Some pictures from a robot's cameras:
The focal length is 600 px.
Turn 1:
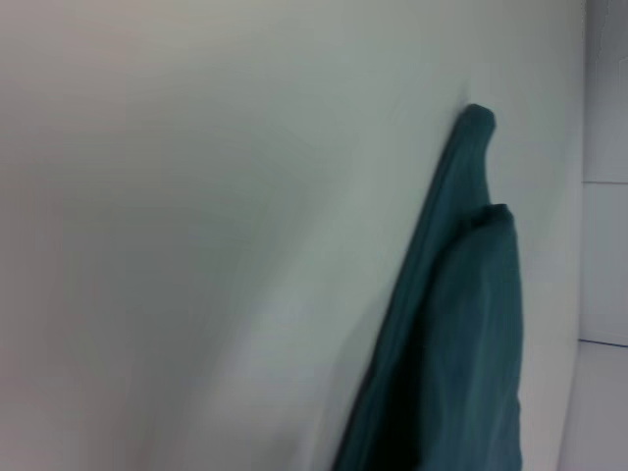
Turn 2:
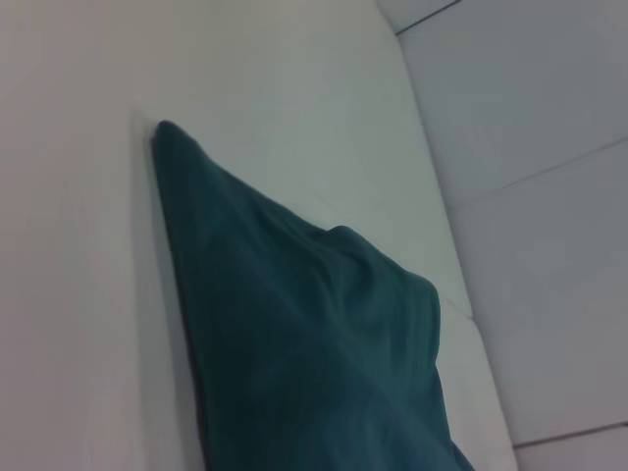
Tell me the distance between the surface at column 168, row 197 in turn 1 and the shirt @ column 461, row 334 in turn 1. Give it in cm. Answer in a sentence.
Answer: The distance of the surface at column 168, row 197 in turn 1 from the shirt @ column 461, row 334 in turn 1 is about 16.6cm.
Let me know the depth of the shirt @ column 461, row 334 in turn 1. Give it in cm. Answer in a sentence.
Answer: Seen from the camera, the shirt @ column 461, row 334 in turn 1 lies at a depth of 25.2cm.
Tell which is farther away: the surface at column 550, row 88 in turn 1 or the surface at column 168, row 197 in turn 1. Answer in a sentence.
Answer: Out of the surface at column 550, row 88 in turn 1 and the surface at column 168, row 197 in turn 1, the one further from the camera is the surface at column 550, row 88 in turn 1.
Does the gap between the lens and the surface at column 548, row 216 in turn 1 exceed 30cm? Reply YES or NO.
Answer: YES
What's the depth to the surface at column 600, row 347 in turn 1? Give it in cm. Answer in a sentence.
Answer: The surface at column 600, row 347 in turn 1 appears at a camera distance of 117.3cm.
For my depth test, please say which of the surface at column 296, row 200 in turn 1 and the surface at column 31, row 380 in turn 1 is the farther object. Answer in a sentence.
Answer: In terms of distance to the camera, between the surface at column 296, row 200 in turn 1 and the surface at column 31, row 380 in turn 1 the larger belongs to the surface at column 296, row 200 in turn 1.
